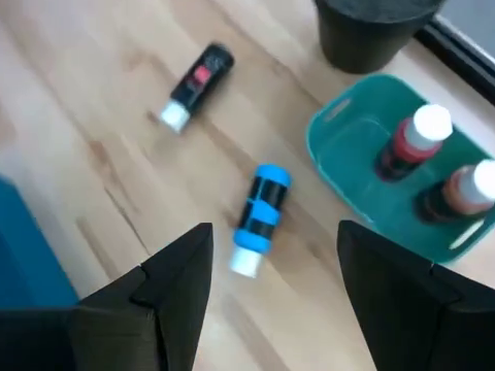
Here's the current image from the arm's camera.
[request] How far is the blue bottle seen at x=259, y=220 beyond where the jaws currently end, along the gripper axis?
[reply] 16.7 cm
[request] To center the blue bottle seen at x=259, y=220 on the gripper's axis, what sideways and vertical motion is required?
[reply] 0.4 cm to the left, 7.7 cm down
